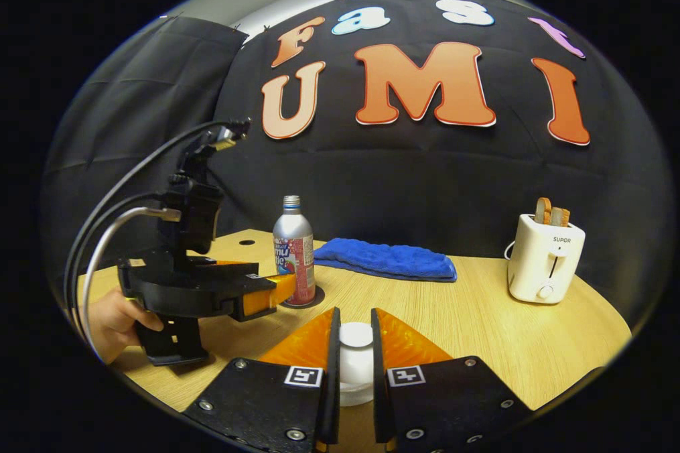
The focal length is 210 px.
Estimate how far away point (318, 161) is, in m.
0.618
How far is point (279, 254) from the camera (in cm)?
30.4
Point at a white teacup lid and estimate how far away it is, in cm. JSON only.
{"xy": [356, 336], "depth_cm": 11.3}
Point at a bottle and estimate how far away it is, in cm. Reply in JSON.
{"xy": [294, 255], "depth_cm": 30.3}
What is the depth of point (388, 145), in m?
0.522
